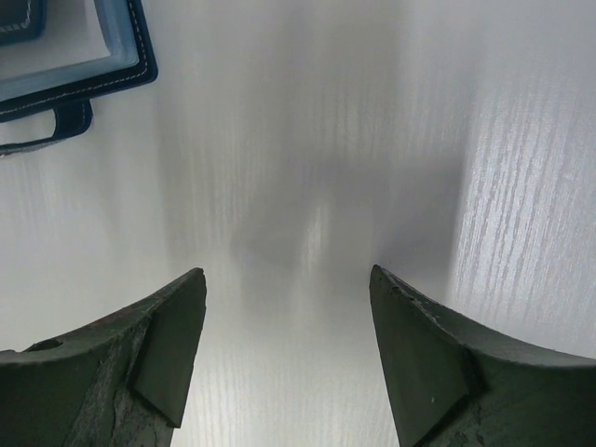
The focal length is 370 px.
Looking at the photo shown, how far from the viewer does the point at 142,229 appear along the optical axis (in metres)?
0.18

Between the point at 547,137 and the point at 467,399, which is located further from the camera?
the point at 547,137

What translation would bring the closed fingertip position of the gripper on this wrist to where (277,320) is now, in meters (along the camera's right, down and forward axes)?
(-0.006, 0.024, 0.021)

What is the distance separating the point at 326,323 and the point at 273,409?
60 millimetres

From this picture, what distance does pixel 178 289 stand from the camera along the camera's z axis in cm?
11.3

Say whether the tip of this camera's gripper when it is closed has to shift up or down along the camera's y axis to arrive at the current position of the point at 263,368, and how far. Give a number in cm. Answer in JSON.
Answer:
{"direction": "down", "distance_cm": 5.0}

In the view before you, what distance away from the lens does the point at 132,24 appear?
0.15 m

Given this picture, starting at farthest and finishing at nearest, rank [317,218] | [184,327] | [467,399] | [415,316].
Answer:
[317,218] > [184,327] > [415,316] > [467,399]

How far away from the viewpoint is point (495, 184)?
0.422ft

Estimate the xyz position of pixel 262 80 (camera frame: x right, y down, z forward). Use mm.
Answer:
(-14, -57, 143)

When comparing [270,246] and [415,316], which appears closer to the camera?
[415,316]

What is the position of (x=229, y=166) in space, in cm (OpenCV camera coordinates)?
(-2.9, -2.6, 15.6)

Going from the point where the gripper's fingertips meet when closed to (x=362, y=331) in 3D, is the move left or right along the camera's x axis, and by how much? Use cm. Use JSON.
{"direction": "right", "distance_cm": 3.2}

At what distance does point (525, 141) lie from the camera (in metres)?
0.12

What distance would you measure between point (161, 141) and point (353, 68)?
89 mm

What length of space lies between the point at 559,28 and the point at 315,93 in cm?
8.0

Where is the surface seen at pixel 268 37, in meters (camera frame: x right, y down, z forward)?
(-0.011, -0.072, 0.138)

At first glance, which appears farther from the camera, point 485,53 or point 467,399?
point 485,53

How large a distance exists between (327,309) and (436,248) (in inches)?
2.11

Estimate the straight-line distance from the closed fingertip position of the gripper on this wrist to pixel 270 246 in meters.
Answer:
0.02

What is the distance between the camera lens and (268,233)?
0.16 metres

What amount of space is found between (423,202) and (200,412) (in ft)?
0.54

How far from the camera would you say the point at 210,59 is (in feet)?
0.48

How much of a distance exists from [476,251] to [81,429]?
0.13 meters

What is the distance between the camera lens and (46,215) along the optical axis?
19.5 cm

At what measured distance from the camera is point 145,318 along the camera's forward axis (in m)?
0.09

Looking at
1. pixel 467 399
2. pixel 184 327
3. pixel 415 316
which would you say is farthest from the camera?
pixel 184 327
